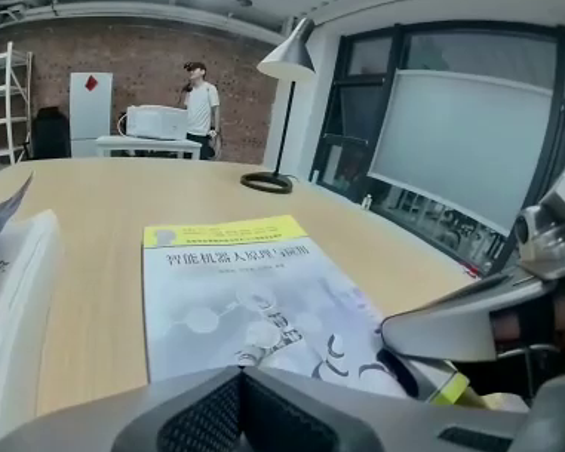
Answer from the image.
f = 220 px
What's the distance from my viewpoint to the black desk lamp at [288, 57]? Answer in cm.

Around 48.3 cm

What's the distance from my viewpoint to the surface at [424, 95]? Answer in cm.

Around 209.2 cm

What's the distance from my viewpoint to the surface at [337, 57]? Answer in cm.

Around 292.2 cm

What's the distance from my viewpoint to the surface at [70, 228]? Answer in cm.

Around 21.0 cm

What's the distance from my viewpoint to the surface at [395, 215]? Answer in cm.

Around 255.1 cm

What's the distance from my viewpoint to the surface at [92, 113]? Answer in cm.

Around 207.0 cm

